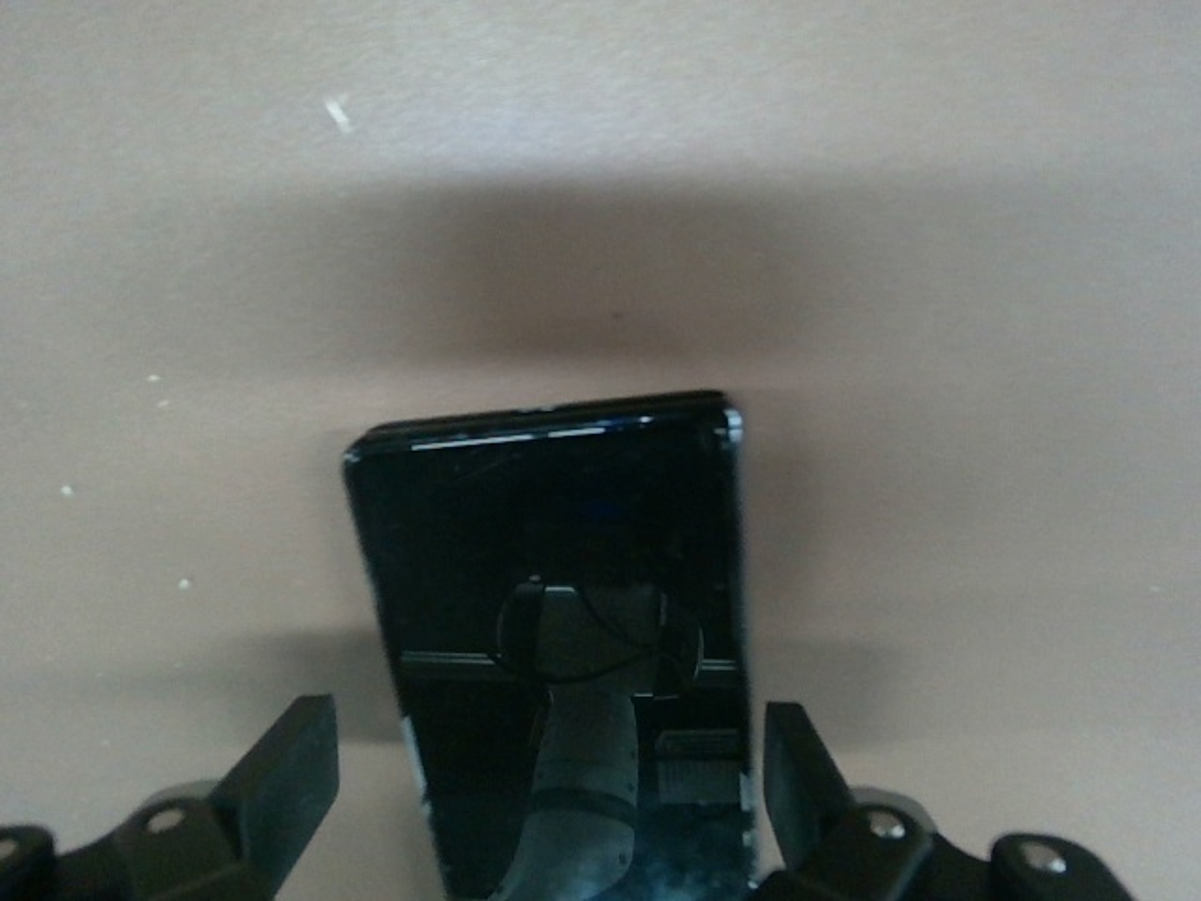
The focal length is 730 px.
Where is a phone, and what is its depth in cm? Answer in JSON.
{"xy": [552, 549], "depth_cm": 13.2}
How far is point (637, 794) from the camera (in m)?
0.148
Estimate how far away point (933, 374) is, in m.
0.131
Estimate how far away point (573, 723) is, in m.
0.143
